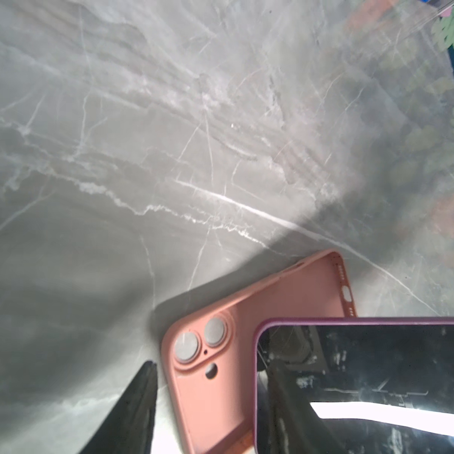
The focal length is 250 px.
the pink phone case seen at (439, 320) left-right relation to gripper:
right
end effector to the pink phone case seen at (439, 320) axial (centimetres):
4.2
